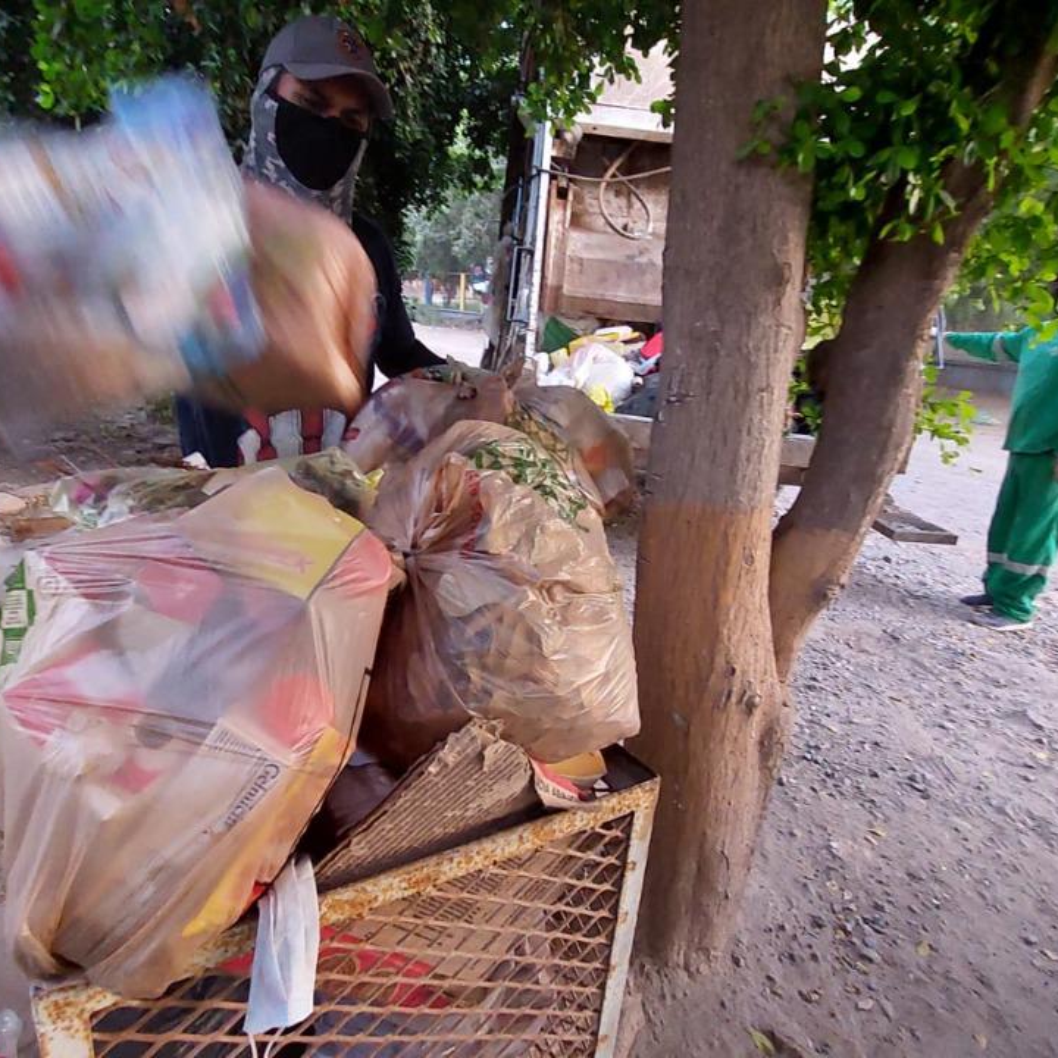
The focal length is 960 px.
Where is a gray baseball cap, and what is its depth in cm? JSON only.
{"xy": [326, 58], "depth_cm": 174.2}
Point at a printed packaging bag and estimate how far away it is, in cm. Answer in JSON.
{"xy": [162, 722], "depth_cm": 90.0}
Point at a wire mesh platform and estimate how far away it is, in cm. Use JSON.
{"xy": [422, 958], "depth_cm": 115.4}
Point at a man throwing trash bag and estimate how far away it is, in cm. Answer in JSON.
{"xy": [322, 174], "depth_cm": 185.8}
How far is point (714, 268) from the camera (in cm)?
148.5
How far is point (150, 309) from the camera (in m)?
1.076
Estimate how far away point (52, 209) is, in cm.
105.8
